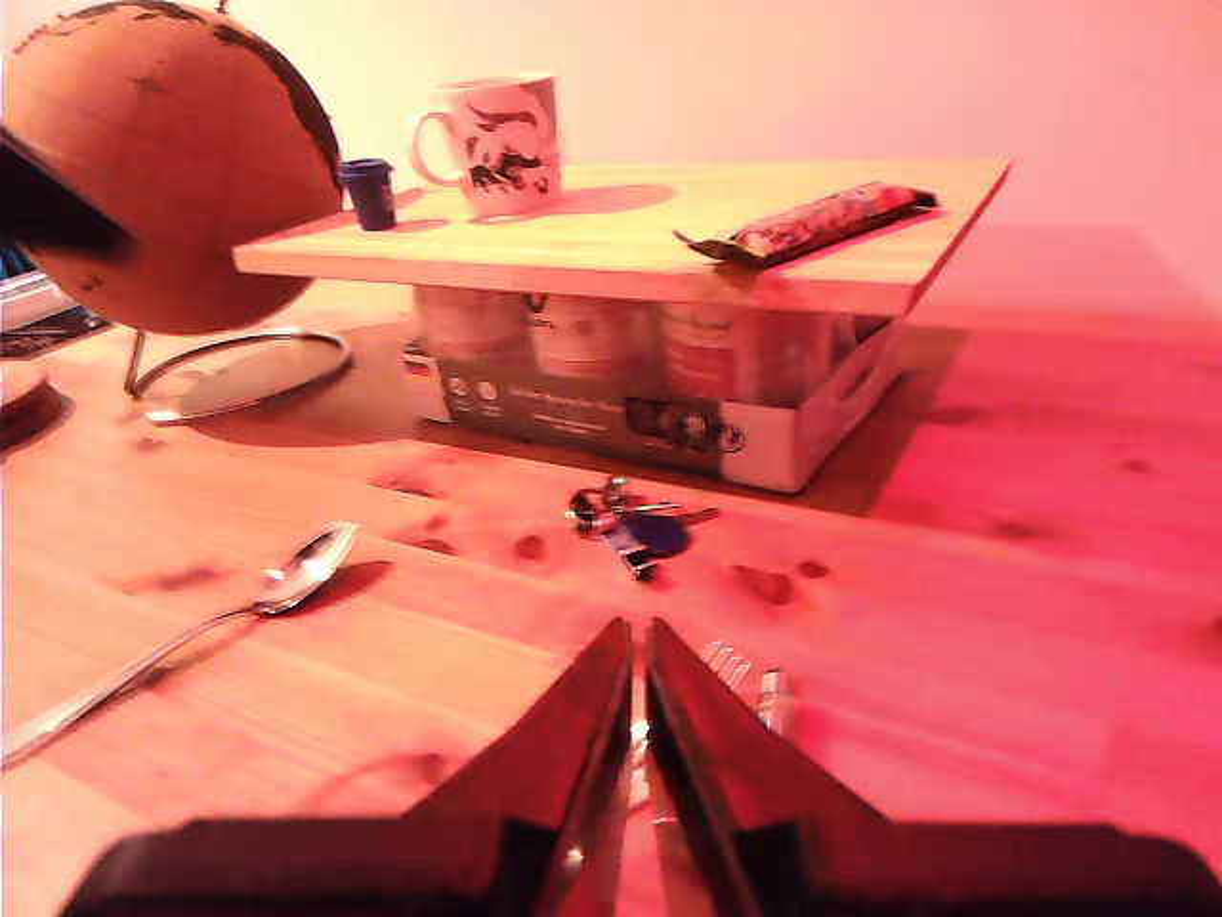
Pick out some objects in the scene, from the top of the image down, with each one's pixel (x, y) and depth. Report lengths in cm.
- globe: [184, 127]; 60.4 cm
- white mug: [503, 134]; 58.4 cm
- small blue cup: [367, 180]; 59.4 cm
- wooden board: [610, 232]; 53.5 cm
- can: [457, 323]; 59.8 cm
- can: [579, 337]; 54.6 cm
- bunch of keys: [640, 533]; 48.0 cm
- silver spoon: [285, 587]; 45.6 cm
- wooden board: [936, 673]; 37.0 cm

